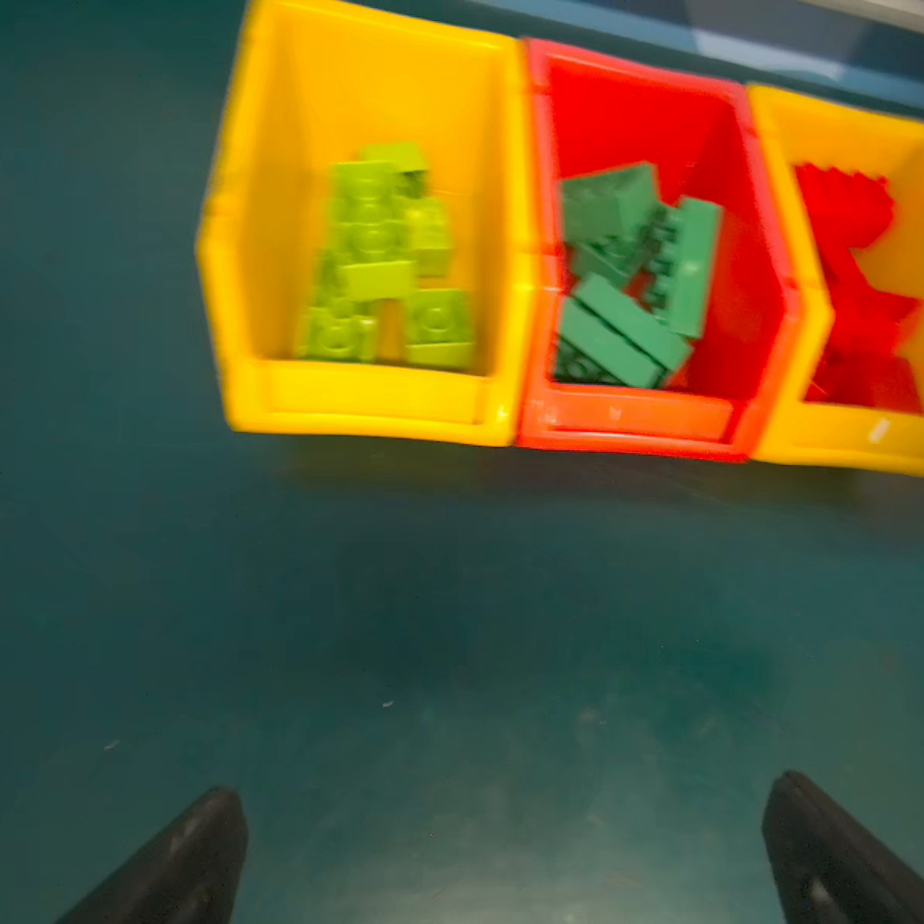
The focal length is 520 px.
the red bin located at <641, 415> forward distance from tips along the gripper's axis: 164 mm
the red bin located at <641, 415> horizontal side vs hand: Right
